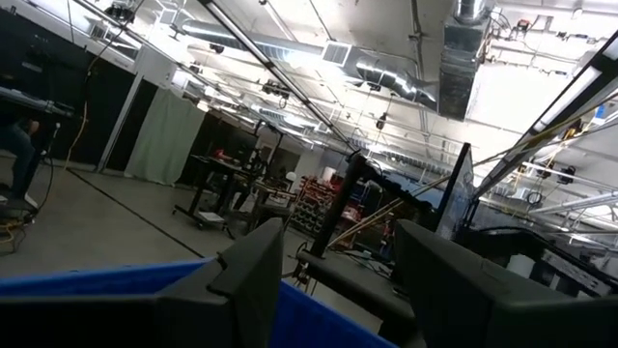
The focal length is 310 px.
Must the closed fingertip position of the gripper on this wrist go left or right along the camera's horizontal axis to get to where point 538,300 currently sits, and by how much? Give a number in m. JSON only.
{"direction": "right", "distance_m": 0.030}

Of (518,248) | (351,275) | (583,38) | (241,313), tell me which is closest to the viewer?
(241,313)

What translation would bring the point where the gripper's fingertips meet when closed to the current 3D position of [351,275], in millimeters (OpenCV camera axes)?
(123, 306, 926)

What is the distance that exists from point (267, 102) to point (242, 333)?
5.380 m

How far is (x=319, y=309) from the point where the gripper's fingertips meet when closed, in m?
0.475

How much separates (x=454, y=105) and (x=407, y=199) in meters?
2.440

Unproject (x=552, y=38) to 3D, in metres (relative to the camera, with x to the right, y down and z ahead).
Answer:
(1.789, -1.028, 2.294)

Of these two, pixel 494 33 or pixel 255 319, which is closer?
pixel 255 319

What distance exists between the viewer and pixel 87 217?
285.3cm

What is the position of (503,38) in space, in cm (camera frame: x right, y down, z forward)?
(148.5, -107.2, 239.4)

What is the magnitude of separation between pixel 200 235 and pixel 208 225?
426mm

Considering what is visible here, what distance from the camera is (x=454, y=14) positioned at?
2183 mm

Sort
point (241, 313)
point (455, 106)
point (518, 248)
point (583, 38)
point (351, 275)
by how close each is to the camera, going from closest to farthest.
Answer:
point (241, 313)
point (518, 248)
point (351, 275)
point (583, 38)
point (455, 106)

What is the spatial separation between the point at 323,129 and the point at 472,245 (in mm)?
4766

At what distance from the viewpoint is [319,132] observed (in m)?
5.237

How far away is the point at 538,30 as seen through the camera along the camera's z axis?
7.460 feet

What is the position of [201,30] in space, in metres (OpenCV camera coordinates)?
(-1.454, -1.926, 4.091)

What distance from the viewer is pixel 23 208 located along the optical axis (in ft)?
7.406

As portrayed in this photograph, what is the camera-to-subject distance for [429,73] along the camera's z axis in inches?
135.11

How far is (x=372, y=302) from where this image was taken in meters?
0.928

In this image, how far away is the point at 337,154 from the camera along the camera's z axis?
5.267 m

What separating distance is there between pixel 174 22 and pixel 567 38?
14.098 feet

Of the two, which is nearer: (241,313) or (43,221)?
(241,313)

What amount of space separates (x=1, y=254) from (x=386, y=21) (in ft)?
11.310

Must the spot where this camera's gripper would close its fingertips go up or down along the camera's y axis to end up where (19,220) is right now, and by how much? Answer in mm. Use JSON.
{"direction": "down", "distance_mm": 299}

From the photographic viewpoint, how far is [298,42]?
3.719 m

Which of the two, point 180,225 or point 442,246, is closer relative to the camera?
point 442,246
